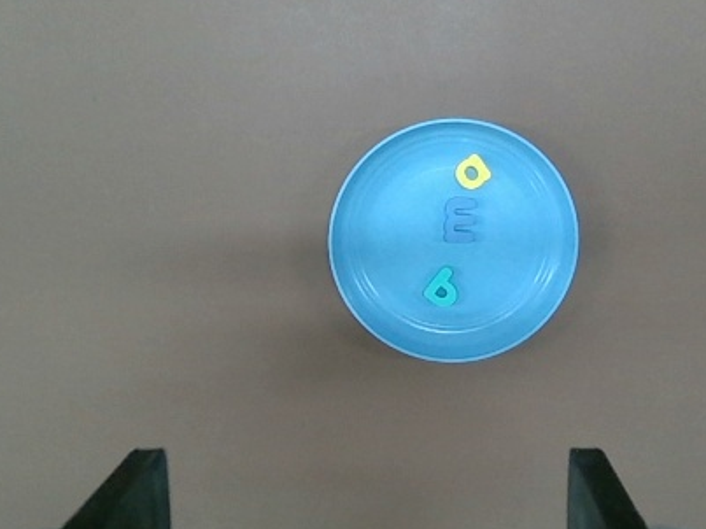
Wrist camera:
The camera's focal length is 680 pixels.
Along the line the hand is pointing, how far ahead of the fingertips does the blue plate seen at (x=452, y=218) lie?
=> 15.3 in
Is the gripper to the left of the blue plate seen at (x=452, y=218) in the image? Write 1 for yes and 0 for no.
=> 1
